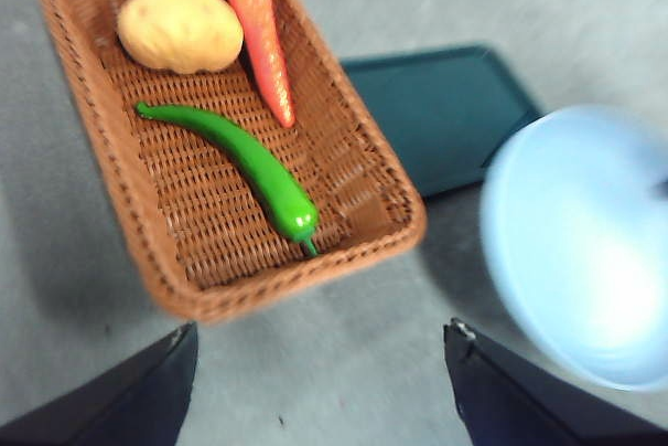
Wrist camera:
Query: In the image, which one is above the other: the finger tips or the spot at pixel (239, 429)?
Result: In the image, the finger tips are above the spot at pixel (239, 429).
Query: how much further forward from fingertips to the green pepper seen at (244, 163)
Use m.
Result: Roughly 0.238 metres.
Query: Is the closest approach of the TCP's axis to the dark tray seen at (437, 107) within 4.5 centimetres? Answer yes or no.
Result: no
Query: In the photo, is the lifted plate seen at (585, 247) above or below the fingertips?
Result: In the photo, the lifted plate seen at (585, 247) is above the fingertips.
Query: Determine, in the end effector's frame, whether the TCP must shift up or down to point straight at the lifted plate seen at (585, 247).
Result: In the gripper's frame, pointing straight at the lifted plate seen at (585, 247) requires the gripper to move down.
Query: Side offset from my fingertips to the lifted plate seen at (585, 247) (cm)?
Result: Roughly 21.3 centimetres to the right.
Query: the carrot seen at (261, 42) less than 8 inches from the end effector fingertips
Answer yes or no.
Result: no
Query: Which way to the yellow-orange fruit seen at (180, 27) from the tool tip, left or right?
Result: Left, that's it.
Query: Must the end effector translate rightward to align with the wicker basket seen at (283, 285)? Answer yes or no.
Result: no
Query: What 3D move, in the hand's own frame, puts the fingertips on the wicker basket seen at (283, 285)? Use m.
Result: In the end effector's own frame, reaching the wicker basket seen at (283, 285) takes a move of 0.023 metres to the left, 0.059 metres down and 0.151 metres forward.
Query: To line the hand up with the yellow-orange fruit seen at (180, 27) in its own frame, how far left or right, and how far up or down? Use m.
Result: It's 0.103 metres to the left and 0.086 metres up.
